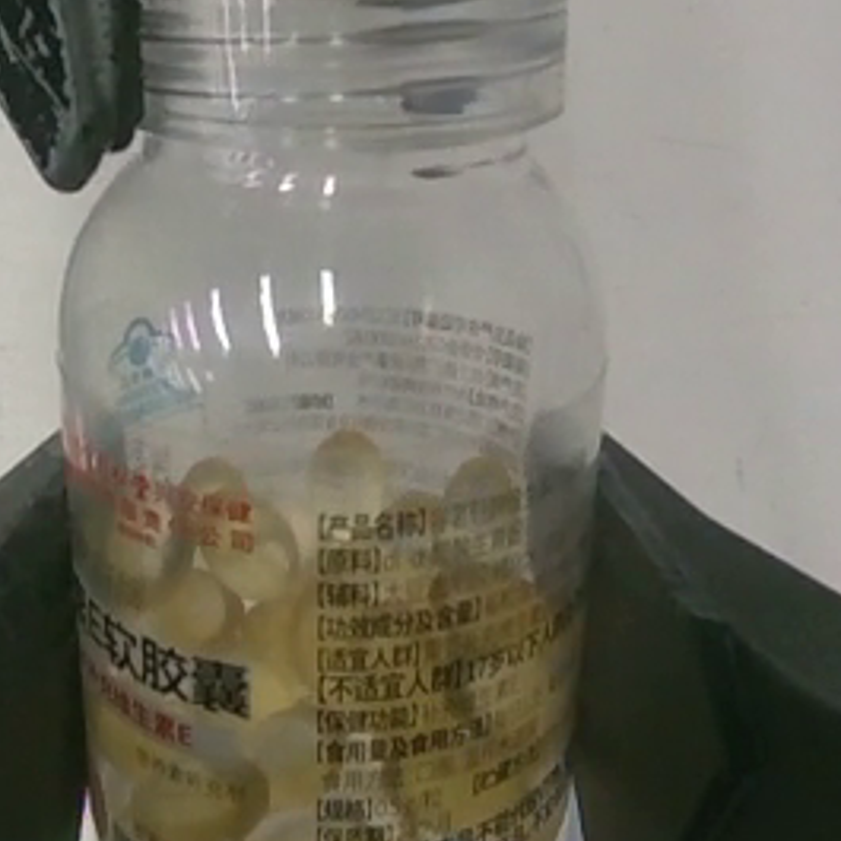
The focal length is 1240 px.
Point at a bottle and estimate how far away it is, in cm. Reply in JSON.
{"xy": [331, 325], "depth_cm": 9.6}
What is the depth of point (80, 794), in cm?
12.2
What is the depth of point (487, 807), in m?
0.110
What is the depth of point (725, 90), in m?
0.355
